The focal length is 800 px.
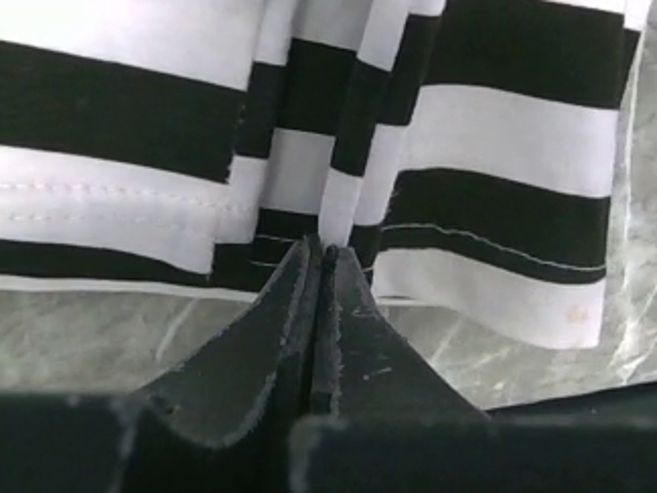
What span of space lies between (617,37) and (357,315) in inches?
3.52

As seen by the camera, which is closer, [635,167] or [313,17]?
[313,17]

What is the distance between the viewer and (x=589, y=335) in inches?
6.92

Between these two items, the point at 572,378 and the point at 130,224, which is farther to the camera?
the point at 572,378

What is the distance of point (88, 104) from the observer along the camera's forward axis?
0.492 ft

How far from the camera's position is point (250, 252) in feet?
0.575

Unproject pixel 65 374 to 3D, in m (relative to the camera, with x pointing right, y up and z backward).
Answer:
(-0.058, -0.028, -0.183)

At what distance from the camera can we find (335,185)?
0.171m

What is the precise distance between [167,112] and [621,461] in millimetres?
135

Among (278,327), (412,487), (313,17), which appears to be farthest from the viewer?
(313,17)

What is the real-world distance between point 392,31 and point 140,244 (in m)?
0.067

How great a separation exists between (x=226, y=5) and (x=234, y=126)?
0.081ft

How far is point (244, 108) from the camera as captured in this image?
0.522ft

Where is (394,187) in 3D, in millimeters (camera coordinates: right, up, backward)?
(15, 13, -178)

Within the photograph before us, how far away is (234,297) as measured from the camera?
7.37 inches

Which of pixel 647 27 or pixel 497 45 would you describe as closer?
pixel 497 45

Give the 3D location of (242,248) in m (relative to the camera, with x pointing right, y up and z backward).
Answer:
(-0.019, 0.000, -0.174)

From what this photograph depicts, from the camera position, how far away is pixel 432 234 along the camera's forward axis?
18.1 cm

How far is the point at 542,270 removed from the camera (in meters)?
0.171

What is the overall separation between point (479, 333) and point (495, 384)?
0.019 m

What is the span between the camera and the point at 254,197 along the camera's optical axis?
170 millimetres

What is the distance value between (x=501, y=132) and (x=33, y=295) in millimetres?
105

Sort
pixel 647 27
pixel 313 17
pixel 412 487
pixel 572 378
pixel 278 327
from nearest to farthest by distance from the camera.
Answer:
pixel 412 487, pixel 278 327, pixel 313 17, pixel 647 27, pixel 572 378
